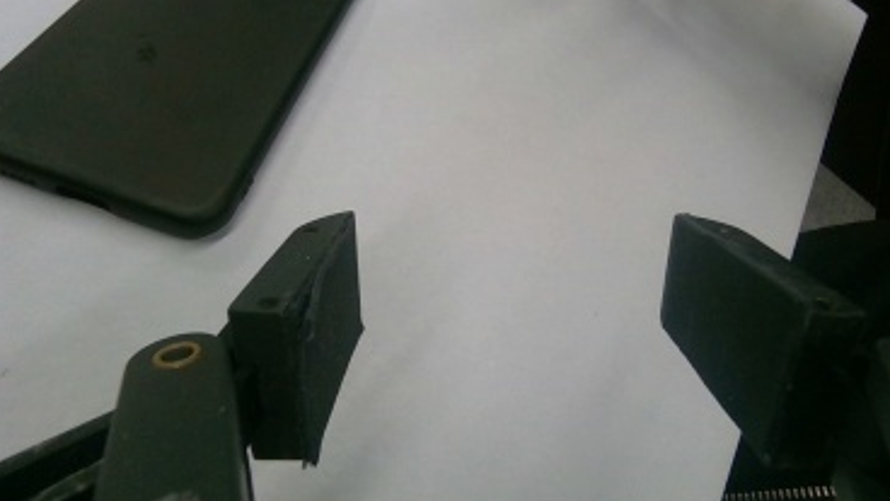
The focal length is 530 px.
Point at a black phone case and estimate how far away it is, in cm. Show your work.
Position in the image: (126, 117)
Edges: (74, 7), (280, 121)
Span in pixels = √((280 - 74)² + (121 - 7)²) = 235 px
True span ≈ 7.6 cm
Depth = focal length · true span / span in pixels = 530 · 7.6 / 235 = 17.1 cm
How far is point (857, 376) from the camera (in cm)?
6.9
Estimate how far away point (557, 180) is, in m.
0.224
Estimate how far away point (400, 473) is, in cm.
14.6
